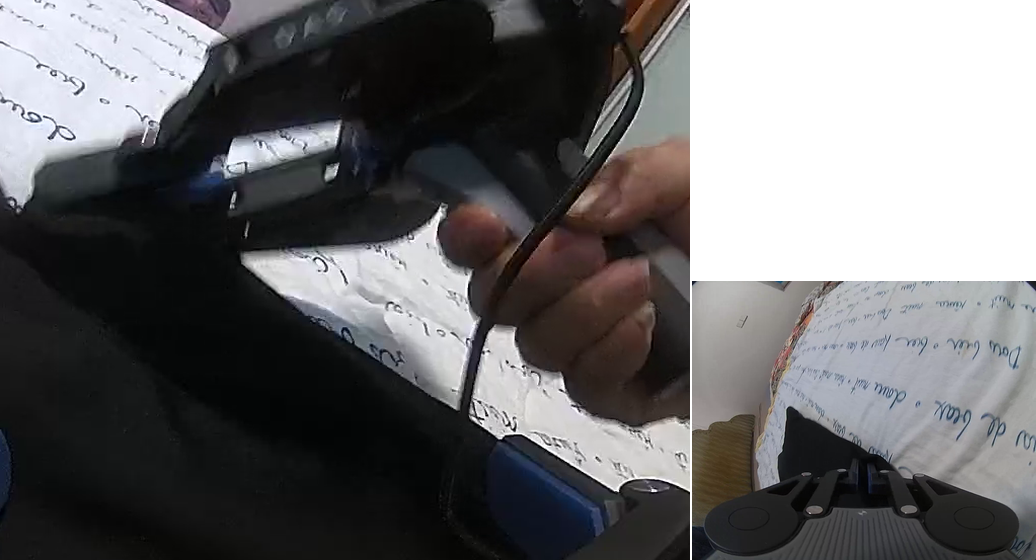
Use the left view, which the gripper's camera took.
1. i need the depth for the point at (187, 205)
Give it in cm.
around 23.9 cm
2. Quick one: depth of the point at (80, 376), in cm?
around 17.7 cm
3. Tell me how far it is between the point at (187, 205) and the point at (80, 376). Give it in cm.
around 7.9 cm
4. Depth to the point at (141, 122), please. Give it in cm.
around 36.1 cm
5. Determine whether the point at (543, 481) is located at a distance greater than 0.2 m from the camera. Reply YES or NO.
NO
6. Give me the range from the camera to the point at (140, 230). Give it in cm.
around 23.6 cm
